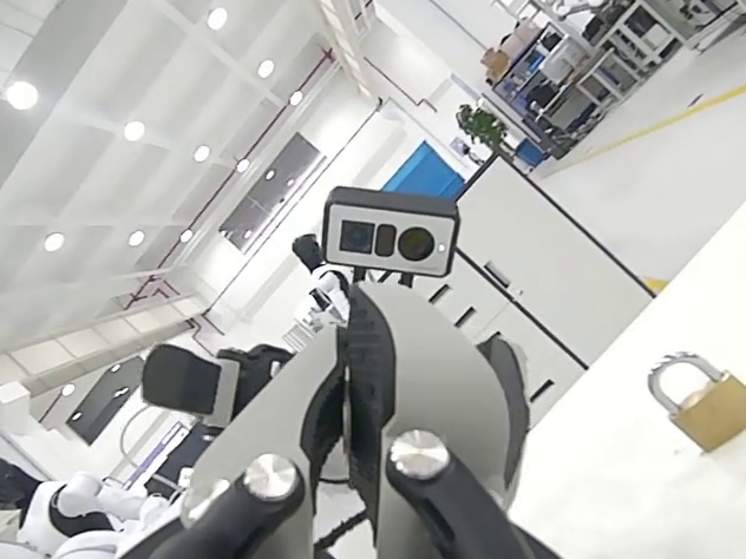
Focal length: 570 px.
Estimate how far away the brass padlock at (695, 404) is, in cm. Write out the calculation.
Actual span ~ 4.2 cm
Endpoints: (676, 426), (725, 373)
Apparent span = sqrt((725 - 676)**2 + (426 - 373)**2) = 72 px
Distance from the camera = focal length * actual span / apparent span = 570 * 4.2 / 72 = 33.2 cm
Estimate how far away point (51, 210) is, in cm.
464.1
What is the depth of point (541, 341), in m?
2.01
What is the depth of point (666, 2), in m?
4.18
